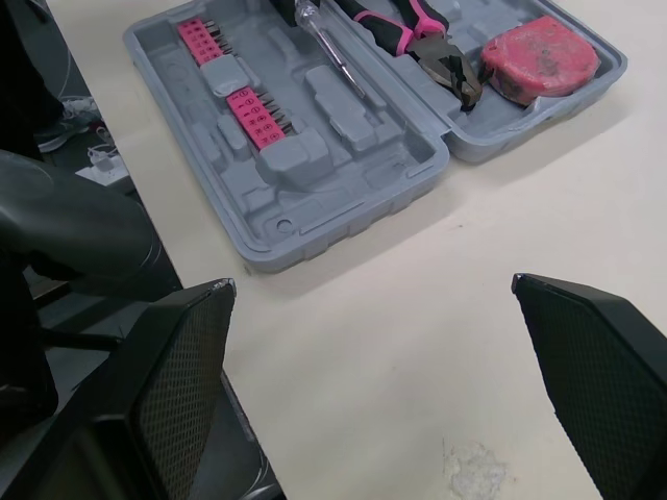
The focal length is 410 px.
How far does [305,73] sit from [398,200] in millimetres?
102

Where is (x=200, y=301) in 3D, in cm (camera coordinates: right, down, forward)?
(-2.7, 0.9, 8.0)

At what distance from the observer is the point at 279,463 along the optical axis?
0.564ft

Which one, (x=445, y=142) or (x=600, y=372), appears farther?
(x=445, y=142)

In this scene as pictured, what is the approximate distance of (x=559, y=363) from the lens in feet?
0.278

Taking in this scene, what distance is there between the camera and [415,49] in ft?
0.820

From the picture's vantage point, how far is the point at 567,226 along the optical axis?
212 mm

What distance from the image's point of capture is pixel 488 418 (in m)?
0.176

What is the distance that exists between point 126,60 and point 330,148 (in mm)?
171

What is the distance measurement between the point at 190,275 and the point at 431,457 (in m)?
0.141

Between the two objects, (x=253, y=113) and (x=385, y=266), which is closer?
(x=385, y=266)

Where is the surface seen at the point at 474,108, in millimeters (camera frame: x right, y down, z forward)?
(81, -86, 239)

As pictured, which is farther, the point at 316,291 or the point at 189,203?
the point at 189,203

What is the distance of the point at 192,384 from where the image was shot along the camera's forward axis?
74 millimetres

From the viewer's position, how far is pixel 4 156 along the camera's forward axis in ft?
1.054

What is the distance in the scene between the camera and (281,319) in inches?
7.68

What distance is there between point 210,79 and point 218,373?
0.671ft

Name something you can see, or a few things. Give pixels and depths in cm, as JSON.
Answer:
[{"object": "red tape measure", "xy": [539, 57], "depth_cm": 23.5}]
